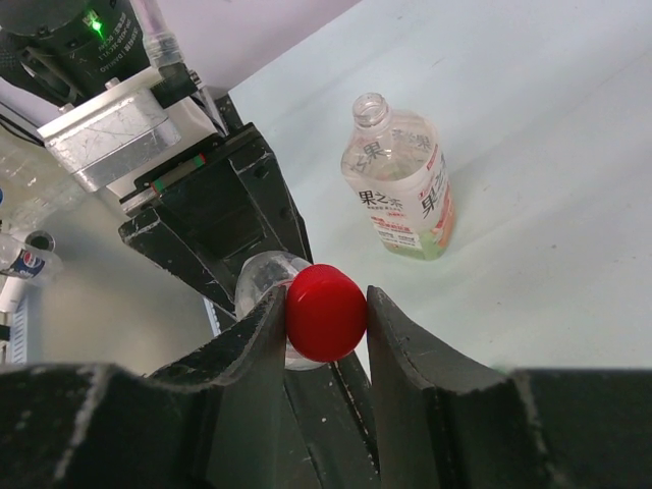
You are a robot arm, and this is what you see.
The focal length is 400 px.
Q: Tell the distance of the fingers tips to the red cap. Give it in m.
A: About 0.016m
